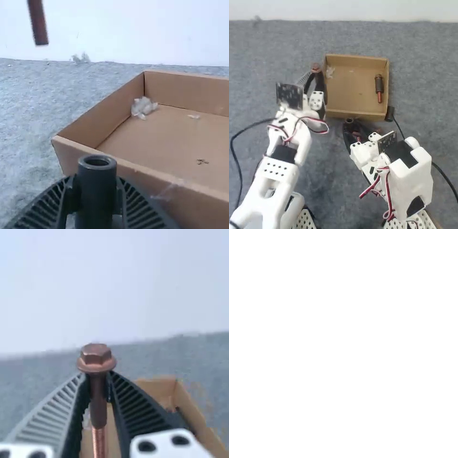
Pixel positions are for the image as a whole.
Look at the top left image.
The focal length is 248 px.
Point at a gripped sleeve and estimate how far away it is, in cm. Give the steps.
Pixel: (96, 195)
Opposite edges: (80, 195), (116, 195)
Apparent size = 116 − 80 = 36 px
True size ≈ 1.7 cm
Distance = focal length × true size ÷ apparent size = 248 × 1.7 ÷ 36 = 11.7 cm
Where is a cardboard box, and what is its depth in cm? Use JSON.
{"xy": [109, 117], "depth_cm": 25.1}
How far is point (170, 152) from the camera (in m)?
0.22
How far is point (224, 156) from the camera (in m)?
0.21
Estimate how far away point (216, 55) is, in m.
0.37
